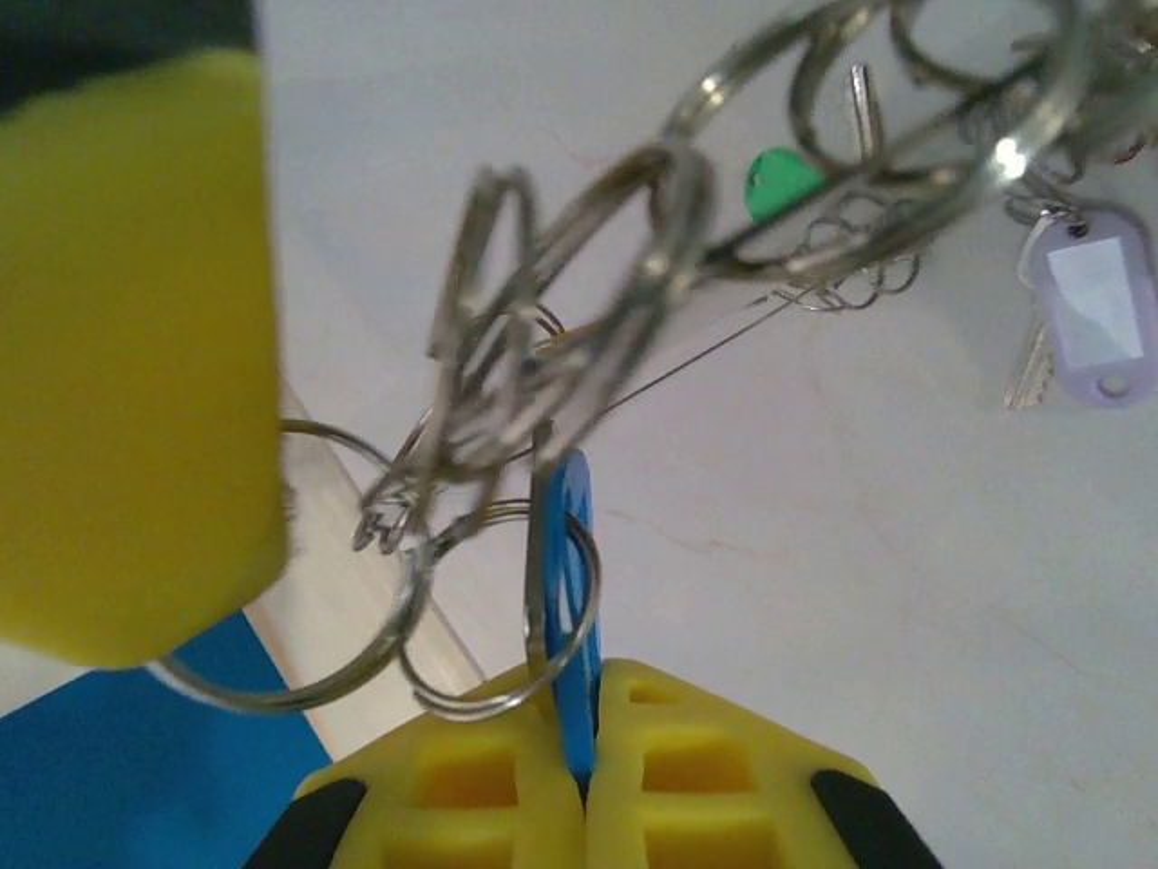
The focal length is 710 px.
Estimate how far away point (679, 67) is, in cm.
22.3
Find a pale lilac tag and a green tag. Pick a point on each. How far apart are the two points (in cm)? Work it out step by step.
Pale lilac tag: pixel (1091, 270), depth ≈ 16.4 cm
Green tag: pixel (782, 180), depth ≈ 21.2 cm
Offset in the image plane ≈ 7.0 cm
Depth offset = 21.2 - 16.4 = 4.8 cm
Straight-line distance = √(offset in the image plane² + depth offset²) = √(7.0² + 4.8²) = 8.5 cm
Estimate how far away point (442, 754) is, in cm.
7.0
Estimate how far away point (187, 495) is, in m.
0.045
